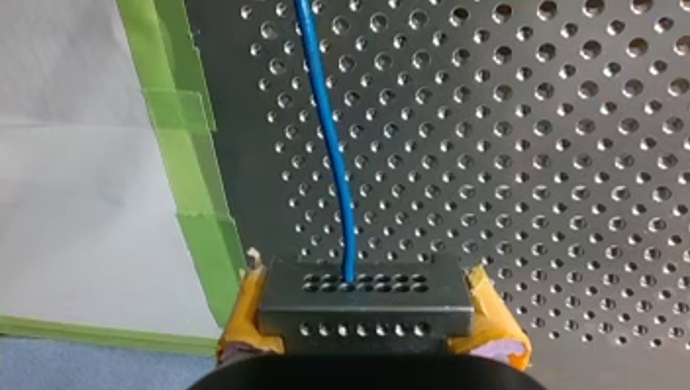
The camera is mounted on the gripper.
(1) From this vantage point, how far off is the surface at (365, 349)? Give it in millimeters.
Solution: 114
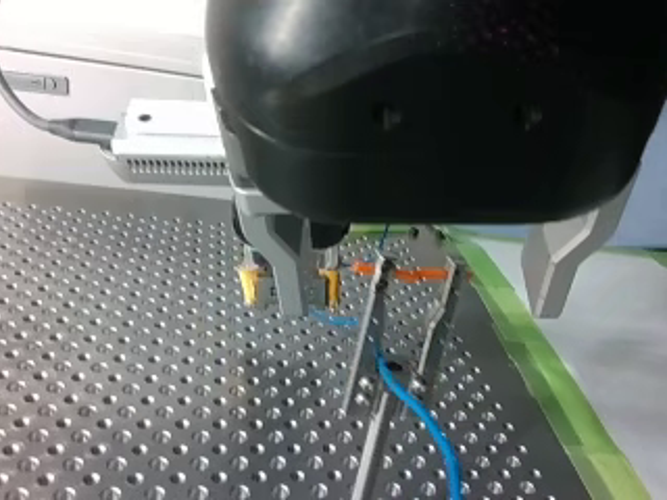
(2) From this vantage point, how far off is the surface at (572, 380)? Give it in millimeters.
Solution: 458
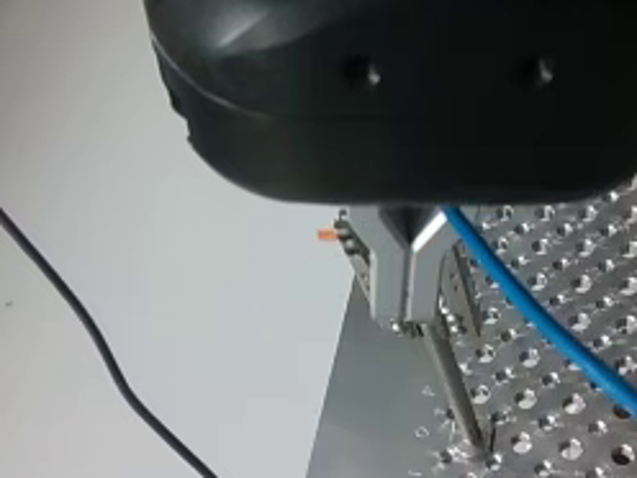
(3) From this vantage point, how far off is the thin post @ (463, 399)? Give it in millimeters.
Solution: 295
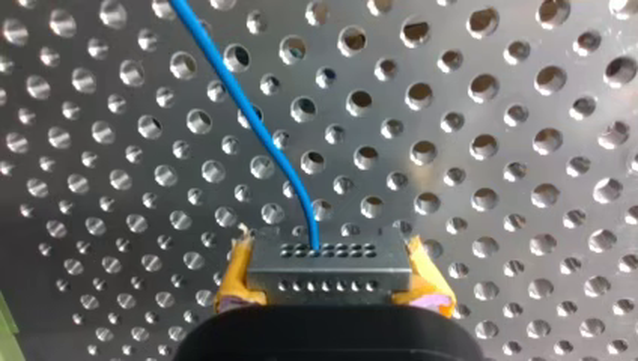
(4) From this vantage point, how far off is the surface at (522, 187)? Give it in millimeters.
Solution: 160
